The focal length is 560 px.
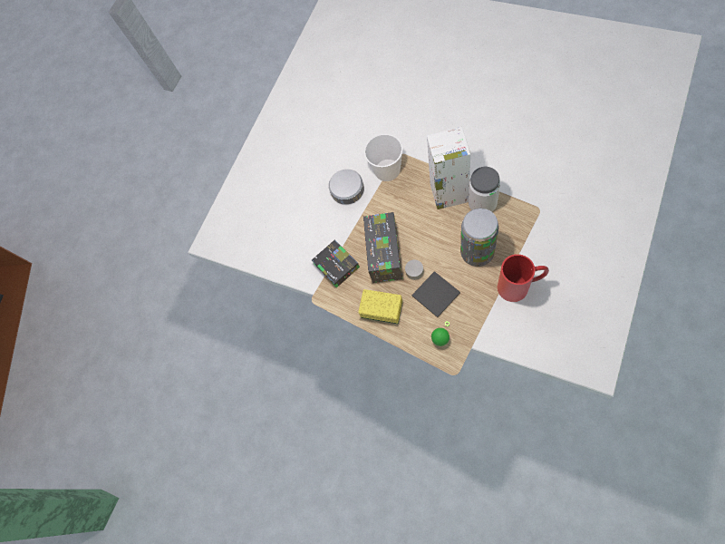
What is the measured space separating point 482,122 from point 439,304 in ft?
1.62

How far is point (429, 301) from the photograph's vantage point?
4.091 ft

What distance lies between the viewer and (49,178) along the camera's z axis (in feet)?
8.41

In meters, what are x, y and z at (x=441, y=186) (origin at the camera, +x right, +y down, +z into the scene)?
(0.176, -0.190, 1.234)

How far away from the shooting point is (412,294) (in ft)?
4.13

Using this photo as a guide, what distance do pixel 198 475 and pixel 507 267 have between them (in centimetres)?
139.5

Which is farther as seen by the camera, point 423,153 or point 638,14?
point 638,14

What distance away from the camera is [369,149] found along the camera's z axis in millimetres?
1339

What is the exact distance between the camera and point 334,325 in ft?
6.89

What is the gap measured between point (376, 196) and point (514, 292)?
16.48 inches

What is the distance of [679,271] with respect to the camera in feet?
6.49

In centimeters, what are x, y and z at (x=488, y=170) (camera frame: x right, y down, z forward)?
(27.7, -22.4, 122.1)

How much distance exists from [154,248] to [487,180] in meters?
1.61

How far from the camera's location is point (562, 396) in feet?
6.19

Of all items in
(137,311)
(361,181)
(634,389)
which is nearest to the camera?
(361,181)

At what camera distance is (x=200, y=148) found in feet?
8.19

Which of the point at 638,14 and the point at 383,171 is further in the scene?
the point at 638,14
